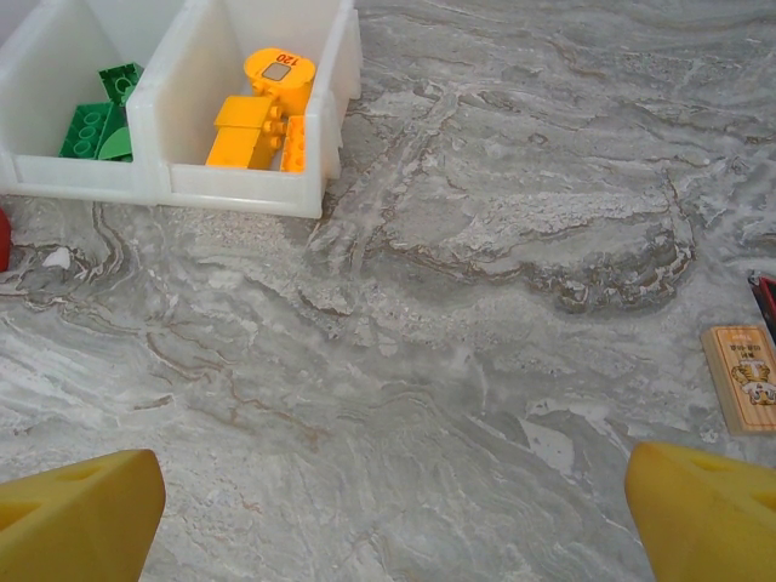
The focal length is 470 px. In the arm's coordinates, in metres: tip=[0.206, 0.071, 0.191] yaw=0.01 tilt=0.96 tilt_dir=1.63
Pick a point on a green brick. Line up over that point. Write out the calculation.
Green brick: pixel (95, 121)
Spot straight below the gripper: (420, 527)
Offset right in the picture ≈ -0.250 m
Offset up in the picture ≈ 0.298 m
Picture right, in the arm's axes = (cos(yaw), sin(yaw)) = (cos(0.01), sin(0.01)) = (1.000, 0.010)
Picture up, in the arm's axes = (-sin(yaw), cos(yaw)) = (-0.010, 1.000)
Move = offset right × picture right + offset up × picture up = -0.250 × (1.000, 0.010) + 0.298 × (-0.010, 1.000) = (-0.253, 0.295) m
Goal = tip + move = (0.206, 0.071) + (-0.253, 0.295) = (-0.047, 0.366) m
Distance to move = √((-0.253)² + 0.295²) = 0.389 m
Lined up before the move (within 0.02 m)? 0.389 ≥ 0.02, so no
